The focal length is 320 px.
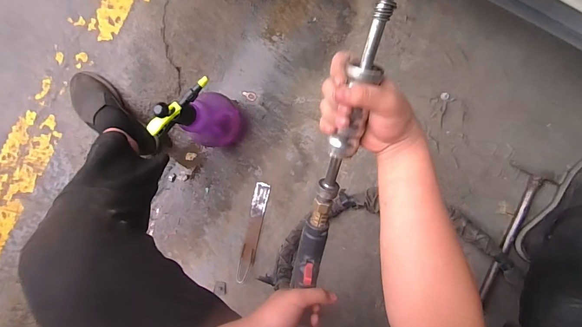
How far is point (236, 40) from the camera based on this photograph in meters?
0.858

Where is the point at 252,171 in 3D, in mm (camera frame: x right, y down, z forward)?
(-101, 21, 846)

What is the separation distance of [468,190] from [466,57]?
0.304m

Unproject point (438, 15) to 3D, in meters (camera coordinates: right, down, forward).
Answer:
(0.339, -0.340, 0.745)

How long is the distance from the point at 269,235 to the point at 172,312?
0.335 metres

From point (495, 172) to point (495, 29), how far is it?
12.54 inches

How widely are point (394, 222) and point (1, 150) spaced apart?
1.080 meters

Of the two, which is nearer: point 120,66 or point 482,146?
point 482,146

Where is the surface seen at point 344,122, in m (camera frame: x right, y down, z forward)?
(0.065, -0.049, 0.390)

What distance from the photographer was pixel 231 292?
0.838 metres

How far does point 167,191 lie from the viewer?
0.918m

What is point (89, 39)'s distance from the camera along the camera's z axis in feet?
2.832

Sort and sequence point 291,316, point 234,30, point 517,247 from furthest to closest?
1. point 234,30
2. point 517,247
3. point 291,316

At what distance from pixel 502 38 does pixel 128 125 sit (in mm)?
918

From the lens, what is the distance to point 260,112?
2.798ft

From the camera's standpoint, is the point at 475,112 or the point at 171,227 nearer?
the point at 475,112

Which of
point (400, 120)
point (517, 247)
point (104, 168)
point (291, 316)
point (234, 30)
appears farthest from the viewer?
point (234, 30)

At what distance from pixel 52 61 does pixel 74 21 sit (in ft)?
0.416

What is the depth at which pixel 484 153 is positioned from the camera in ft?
2.417

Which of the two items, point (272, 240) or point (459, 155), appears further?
point (272, 240)

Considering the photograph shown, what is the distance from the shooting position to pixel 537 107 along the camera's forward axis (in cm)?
72.5

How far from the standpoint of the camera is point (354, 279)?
77.6cm

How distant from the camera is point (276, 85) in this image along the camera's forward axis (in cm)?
84.3
